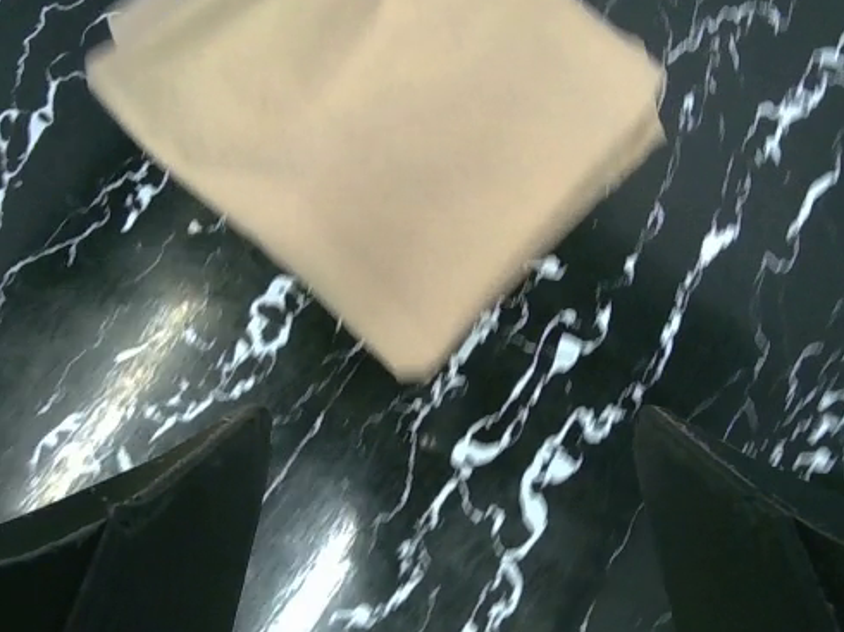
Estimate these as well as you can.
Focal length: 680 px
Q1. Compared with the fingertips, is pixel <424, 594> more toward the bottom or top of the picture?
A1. bottom

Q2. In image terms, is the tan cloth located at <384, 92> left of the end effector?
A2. yes

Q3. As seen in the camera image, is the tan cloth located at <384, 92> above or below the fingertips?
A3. above

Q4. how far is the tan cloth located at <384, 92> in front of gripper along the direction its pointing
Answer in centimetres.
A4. 24.6

